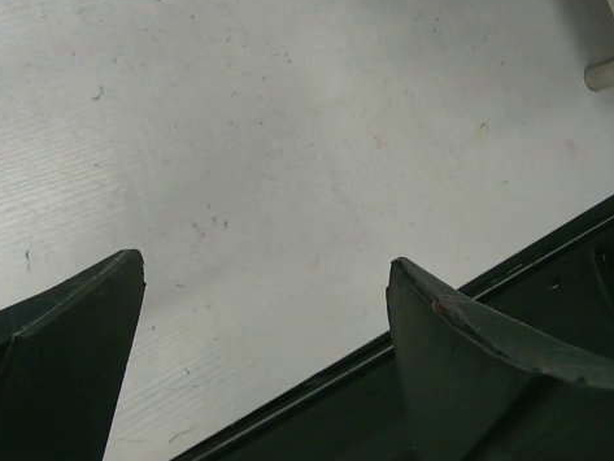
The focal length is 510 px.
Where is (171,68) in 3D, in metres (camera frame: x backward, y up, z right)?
(-0.312, 0.102, -0.085)

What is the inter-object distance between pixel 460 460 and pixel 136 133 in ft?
0.868

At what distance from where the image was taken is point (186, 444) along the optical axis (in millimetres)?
304

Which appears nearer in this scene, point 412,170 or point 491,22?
point 412,170

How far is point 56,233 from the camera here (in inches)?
11.00

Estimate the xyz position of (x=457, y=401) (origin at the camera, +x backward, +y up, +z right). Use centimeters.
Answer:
(-9.3, -3.0, 2.7)

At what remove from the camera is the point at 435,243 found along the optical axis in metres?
0.387

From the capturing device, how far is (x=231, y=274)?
32.1 centimetres

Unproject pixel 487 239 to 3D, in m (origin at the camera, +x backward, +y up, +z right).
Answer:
(-0.409, -0.007, 0.141)

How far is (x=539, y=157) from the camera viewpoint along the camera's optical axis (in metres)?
0.437

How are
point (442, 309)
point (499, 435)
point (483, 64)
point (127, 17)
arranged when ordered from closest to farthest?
1. point (499, 435)
2. point (442, 309)
3. point (127, 17)
4. point (483, 64)

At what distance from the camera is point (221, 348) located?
1.036 feet

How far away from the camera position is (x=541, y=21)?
0.450m

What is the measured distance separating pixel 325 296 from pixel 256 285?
1.95 inches

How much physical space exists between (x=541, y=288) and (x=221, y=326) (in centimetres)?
27.1

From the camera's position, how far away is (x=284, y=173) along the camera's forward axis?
0.340m

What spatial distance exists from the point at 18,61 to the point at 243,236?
0.166 m

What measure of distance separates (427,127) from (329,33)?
0.339ft

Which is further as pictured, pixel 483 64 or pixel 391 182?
pixel 483 64

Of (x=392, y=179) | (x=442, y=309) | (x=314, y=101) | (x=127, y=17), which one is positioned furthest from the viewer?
(x=392, y=179)

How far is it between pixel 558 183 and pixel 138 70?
35.4 cm

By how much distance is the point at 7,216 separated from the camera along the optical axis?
269mm

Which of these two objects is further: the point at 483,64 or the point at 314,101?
the point at 483,64
